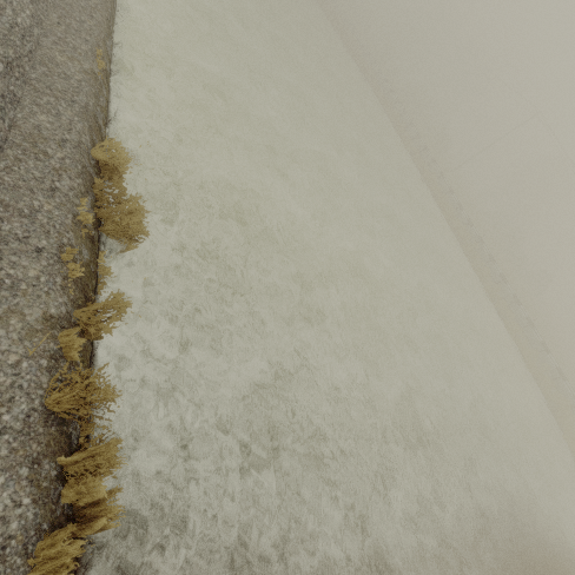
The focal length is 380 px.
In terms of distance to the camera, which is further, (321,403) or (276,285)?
(276,285)

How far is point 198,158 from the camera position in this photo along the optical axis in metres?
9.69

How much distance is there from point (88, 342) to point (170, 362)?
1345 millimetres

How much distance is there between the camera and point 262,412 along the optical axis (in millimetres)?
6751

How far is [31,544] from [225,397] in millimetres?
3175

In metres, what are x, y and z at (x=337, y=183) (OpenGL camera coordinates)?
(2.28, 4.68, -16.43)

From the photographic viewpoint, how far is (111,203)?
612cm

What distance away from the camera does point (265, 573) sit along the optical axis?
5.34m

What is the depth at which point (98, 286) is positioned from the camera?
18.0 ft

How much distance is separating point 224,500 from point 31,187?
4794mm

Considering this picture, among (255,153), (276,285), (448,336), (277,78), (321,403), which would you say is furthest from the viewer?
(277,78)

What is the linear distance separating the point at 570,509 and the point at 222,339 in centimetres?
1794

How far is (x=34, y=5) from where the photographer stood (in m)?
6.45

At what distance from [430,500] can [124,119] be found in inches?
435

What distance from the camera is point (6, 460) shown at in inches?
138

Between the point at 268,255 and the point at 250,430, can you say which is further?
the point at 268,255

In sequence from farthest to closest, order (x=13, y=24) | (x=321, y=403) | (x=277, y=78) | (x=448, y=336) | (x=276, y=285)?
(x=277, y=78) > (x=448, y=336) > (x=276, y=285) > (x=321, y=403) > (x=13, y=24)

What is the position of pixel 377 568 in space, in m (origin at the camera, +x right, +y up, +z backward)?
(1.59, -4.83, -6.69)

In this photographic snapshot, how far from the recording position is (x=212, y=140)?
10.7m

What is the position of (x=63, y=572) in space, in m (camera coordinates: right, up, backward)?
(-1.85, -2.36, -3.47)

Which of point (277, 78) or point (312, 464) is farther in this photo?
point (277, 78)

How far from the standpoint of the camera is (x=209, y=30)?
14.9 metres
